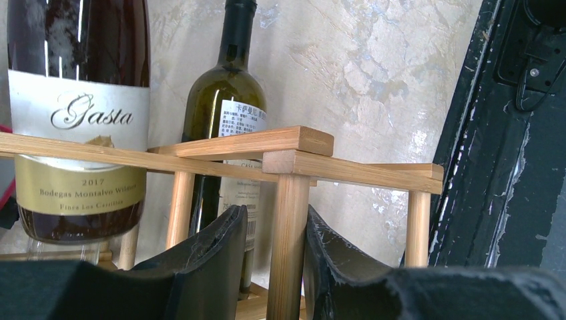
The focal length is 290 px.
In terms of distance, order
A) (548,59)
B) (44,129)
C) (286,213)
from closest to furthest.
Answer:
(286,213), (44,129), (548,59)

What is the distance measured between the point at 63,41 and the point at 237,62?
14.4 cm

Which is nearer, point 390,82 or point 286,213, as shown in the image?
point 286,213

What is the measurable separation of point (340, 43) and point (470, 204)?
244 mm

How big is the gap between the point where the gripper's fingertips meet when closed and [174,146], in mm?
83

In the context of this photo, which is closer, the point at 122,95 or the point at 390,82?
the point at 122,95

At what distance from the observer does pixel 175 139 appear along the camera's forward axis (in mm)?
354

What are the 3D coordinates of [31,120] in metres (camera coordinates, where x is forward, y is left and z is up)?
(0.145, 0.131, 0.022)

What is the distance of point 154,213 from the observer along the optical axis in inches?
13.60

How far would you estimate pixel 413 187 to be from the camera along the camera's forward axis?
0.158 m

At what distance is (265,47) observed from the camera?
0.360 meters

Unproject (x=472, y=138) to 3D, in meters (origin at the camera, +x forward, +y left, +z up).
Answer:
(0.329, -0.214, 0.028)

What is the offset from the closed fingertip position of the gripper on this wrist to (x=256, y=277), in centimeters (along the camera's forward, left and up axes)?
(18.2, 2.8, -10.7)

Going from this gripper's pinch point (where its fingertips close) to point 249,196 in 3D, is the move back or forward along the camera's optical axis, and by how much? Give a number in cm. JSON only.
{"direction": "forward", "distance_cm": 9.2}

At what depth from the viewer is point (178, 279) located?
5.7 cm

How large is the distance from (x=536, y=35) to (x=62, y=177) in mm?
472

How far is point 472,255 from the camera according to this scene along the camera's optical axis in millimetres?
314

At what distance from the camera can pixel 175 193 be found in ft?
0.593

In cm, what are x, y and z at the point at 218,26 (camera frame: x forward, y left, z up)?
(36.6, 8.8, 17.5)

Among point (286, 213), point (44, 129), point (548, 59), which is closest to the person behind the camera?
point (286, 213)

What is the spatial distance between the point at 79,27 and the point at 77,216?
101 millimetres

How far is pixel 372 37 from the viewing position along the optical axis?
1.156ft

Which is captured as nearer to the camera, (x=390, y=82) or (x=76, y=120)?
(x=76, y=120)

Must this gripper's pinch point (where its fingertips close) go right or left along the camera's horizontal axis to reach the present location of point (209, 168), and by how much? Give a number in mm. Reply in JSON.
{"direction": "left", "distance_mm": 43}

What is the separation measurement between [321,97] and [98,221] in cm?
26.3

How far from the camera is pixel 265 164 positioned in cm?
11.7

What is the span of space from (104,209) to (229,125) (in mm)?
107
